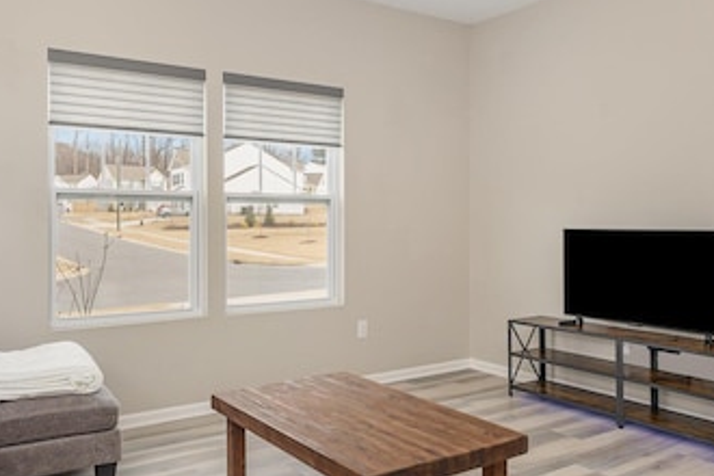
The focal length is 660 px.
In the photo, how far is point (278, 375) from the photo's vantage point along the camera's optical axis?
171 inches

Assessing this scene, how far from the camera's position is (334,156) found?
4.68 metres

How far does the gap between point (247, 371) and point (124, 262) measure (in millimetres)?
1044

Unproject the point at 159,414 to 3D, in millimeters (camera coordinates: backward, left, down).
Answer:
(-3842, 1167, 1030)

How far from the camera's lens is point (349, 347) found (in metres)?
4.68

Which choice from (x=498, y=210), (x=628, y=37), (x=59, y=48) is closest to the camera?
(x=59, y=48)

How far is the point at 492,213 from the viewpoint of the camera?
5.13 m

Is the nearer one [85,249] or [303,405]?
[303,405]

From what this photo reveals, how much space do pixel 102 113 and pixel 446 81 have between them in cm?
265

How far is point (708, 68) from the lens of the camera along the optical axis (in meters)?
3.79

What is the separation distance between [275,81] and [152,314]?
66.5 inches

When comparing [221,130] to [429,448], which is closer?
[429,448]

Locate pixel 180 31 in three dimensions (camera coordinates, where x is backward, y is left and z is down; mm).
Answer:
(-3907, 1074, -1255)

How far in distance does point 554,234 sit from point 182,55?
277cm

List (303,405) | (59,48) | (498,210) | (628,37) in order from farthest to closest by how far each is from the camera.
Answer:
(498,210) > (628,37) > (59,48) > (303,405)

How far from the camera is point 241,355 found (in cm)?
419

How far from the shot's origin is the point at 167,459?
128 inches

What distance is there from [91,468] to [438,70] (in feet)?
12.0

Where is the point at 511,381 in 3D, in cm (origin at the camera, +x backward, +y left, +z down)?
(-456, -105, 98)

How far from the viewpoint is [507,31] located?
16.3 ft

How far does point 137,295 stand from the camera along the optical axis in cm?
389

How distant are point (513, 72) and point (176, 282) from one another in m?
2.89

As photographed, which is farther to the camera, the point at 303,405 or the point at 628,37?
the point at 628,37
